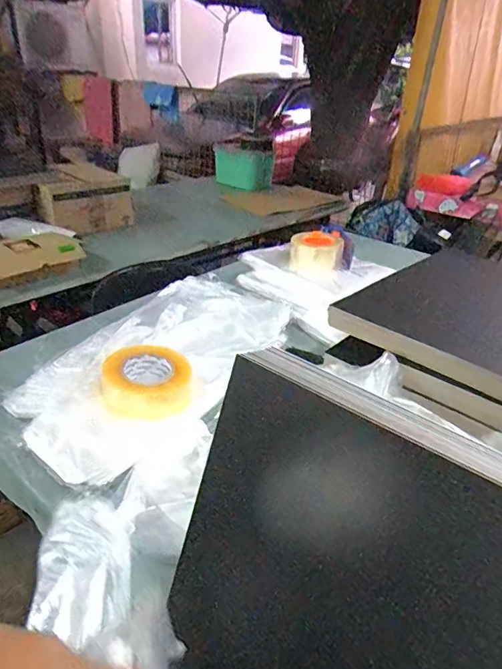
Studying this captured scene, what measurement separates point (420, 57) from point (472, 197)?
0.701 metres

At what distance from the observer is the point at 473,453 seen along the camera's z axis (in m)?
0.279

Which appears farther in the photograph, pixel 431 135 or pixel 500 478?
pixel 431 135

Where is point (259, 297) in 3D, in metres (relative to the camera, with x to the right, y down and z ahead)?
(0.018, -0.081, 0.990)

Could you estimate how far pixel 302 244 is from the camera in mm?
1053

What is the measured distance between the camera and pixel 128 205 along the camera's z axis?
193.7 centimetres

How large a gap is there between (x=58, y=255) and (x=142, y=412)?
104.1 centimetres

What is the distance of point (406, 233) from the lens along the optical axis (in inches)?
88.35

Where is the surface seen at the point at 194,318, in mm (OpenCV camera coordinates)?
(-109, -30, 881)

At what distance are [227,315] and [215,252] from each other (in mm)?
1247

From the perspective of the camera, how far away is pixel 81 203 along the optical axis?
181.2cm

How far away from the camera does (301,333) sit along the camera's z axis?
92.8 cm

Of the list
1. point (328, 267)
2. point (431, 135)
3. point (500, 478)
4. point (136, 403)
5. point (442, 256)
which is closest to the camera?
point (500, 478)

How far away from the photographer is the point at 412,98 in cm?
222.5

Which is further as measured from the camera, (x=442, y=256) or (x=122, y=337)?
(x=442, y=256)

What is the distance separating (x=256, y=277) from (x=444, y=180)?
1.640 meters

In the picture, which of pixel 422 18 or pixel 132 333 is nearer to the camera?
pixel 132 333

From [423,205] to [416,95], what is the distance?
0.527m

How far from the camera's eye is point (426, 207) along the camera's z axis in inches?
88.03

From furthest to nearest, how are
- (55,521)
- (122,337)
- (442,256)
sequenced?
(442,256)
(122,337)
(55,521)

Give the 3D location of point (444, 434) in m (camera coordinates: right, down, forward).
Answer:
(0.125, 0.065, 0.295)

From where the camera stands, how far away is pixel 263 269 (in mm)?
1043

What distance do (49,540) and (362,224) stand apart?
217.3 cm
